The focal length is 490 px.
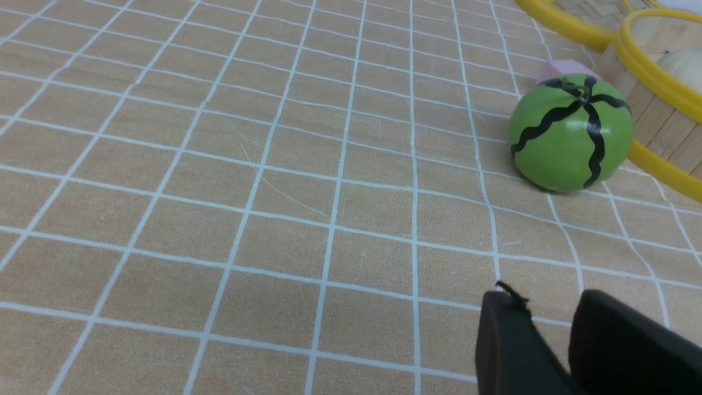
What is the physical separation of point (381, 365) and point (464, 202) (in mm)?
129

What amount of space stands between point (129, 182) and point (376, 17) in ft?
1.004

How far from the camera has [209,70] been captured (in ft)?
1.165

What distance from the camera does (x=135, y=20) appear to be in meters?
0.379

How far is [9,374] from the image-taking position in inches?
7.29

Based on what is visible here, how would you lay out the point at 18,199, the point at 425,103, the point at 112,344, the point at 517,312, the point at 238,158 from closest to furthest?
the point at 517,312 → the point at 112,344 → the point at 18,199 → the point at 238,158 → the point at 425,103

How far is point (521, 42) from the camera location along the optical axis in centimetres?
50.5

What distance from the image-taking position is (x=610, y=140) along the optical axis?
0.293m

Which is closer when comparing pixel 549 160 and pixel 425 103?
pixel 549 160

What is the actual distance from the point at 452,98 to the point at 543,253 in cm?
16.1

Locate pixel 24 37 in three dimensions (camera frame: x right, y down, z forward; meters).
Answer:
(-0.222, -0.112, 0.334)

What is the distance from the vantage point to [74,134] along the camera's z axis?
281mm

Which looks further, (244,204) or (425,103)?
(425,103)

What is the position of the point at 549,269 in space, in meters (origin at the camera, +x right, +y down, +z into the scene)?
(0.112, 0.038, 0.285)

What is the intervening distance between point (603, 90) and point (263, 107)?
215 millimetres

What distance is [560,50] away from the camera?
51.1 cm

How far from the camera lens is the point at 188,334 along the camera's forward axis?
0.693 feet

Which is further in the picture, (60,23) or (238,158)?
(60,23)

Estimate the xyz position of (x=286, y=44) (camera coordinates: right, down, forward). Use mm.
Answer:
(-55, -130, 406)

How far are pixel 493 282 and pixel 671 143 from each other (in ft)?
0.671

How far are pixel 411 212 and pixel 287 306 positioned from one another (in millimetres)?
101

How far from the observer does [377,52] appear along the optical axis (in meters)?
0.431

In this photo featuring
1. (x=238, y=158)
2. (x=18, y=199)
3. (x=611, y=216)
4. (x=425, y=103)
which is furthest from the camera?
(x=425, y=103)
